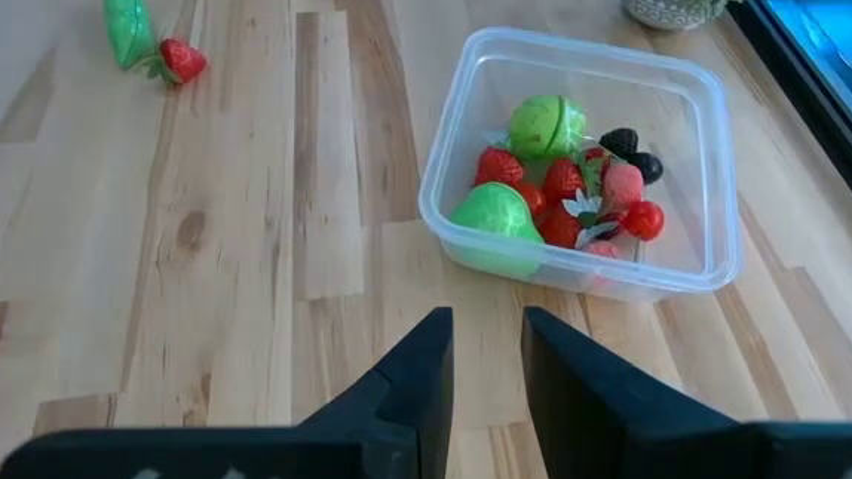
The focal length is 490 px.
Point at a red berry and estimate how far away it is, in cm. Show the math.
Location: (641, 221)
Edge pixels: (627, 211), (662, 228)
Size in pixels = √((662 - 627)² + (228 - 211)²) = 39 px
True size ≈ 2.4 cm
Depth = focal length × true size / size in pixels = 490 × 2.4 / 39 = 30.2 cm
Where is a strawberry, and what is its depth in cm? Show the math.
Location: (500, 166)
Edge pixels: (478, 166), (521, 166)
Size in pixels = 521 - 478 = 43 px
True size ≈ 2.9 cm
Depth = focal length × true size / size in pixels = 490 × 2.9 / 43 = 33.0 cm
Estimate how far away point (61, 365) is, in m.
0.258
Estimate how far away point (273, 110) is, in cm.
35.5
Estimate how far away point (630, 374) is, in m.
0.073
